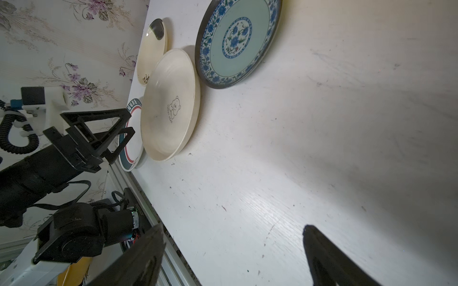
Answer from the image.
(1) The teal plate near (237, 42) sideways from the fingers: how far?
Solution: right 1.1 centimeters
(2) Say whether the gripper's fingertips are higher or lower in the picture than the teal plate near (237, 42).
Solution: lower
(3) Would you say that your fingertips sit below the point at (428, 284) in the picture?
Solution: no
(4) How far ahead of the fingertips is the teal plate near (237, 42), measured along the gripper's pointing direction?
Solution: about 20.1 centimeters
